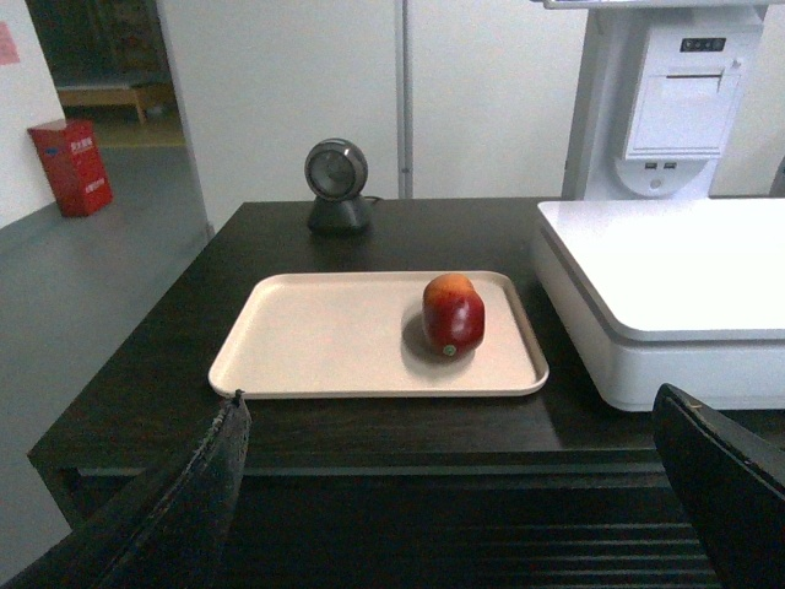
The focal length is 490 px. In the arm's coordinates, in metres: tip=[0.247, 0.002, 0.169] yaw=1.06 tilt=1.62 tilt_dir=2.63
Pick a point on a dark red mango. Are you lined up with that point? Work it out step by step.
Dark red mango: pixel (451, 313)
Where the gripper would land if lowered vertically: below the picture
Error right in the picture ≈ 0.038 m
Error up in the picture ≈ 0.307 m
Picture right, in the arm's axes = (cos(yaw), sin(yaw)) = (cos(1.06), sin(1.06)) = (0.489, 0.872)
Picture up, in the arm's axes = (-sin(yaw), cos(yaw)) = (-0.872, 0.489)
Move = error right × picture right + error up × picture up = 0.038 × (0.489, 0.872) + 0.307 × (-0.872, 0.489) = (-0.249, 0.183) m
New position = tip + move = (0.247, 0.002) + (-0.249, 0.183) = (-0.002, 0.185) m
Distance to move = √((-0.249)² + 0.183²) = 0.309 m
Lined up (within 0.02 m)? 0.309 ≥ 0.02, so no
